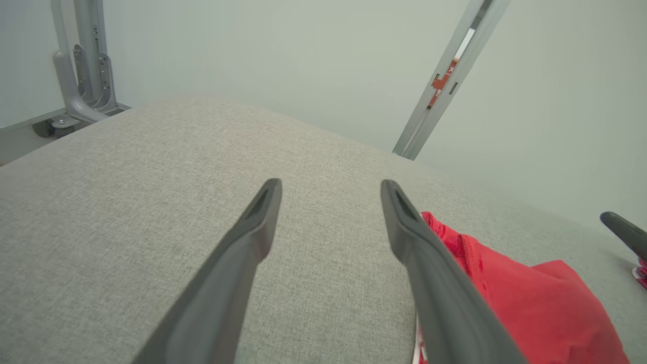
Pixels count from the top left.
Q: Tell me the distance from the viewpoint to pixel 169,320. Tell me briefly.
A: 0.054m from the camera.
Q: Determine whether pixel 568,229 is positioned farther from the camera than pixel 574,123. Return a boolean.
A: False
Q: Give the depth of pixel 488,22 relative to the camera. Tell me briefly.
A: Maybe 0.574m.
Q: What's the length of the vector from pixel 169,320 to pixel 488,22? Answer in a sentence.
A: The distance is about 0.786m.
